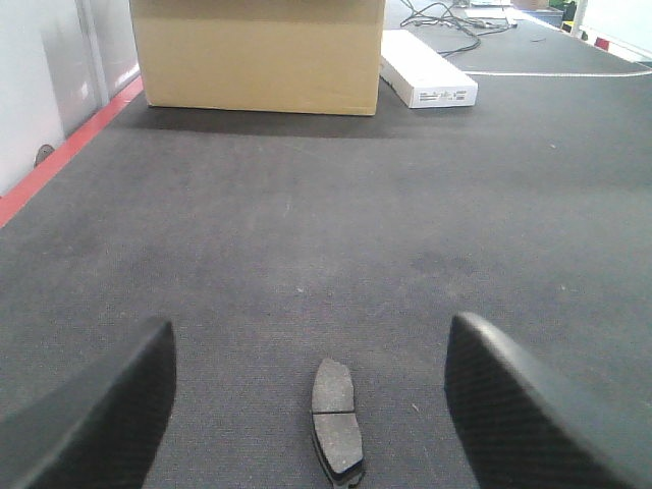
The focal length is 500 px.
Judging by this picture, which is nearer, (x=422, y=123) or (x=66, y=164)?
(x=66, y=164)

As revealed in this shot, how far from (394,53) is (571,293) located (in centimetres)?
85.6

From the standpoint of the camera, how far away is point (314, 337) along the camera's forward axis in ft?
1.514

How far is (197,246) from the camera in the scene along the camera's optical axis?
0.586m

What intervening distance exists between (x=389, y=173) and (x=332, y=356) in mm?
390

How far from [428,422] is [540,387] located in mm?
330

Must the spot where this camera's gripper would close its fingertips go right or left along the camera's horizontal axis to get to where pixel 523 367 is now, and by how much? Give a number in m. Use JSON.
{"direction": "right", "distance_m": 0.038}

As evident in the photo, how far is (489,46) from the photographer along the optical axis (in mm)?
1542

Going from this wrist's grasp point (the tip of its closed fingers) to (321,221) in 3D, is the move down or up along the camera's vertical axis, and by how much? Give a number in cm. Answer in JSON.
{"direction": "up", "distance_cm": 3.1}

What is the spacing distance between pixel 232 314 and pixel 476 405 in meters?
0.402

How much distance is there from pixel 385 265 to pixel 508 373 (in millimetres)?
472

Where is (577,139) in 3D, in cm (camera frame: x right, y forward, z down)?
(46.7, 90.3, -14.8)

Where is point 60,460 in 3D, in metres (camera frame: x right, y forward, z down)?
(-0.034, 0.067, 0.032)

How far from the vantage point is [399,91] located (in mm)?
1088

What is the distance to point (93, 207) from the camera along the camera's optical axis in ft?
2.166

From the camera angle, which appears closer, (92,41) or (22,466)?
(22,466)

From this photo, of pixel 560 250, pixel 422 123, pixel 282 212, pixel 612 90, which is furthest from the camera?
pixel 612 90

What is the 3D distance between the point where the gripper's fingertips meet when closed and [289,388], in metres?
0.310

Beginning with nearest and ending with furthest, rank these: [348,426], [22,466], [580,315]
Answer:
[22,466], [348,426], [580,315]

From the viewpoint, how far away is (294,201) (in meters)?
0.687

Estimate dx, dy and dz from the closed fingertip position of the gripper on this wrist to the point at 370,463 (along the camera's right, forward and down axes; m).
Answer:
(0.039, 0.237, 0.140)

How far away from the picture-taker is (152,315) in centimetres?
48.3

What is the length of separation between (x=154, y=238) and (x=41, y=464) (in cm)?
55.4

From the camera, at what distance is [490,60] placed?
1.389 metres

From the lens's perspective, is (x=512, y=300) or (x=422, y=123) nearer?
(x=512, y=300)

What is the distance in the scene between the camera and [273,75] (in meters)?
0.953

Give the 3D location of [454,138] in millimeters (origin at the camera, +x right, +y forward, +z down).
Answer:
(249, 896, -149)
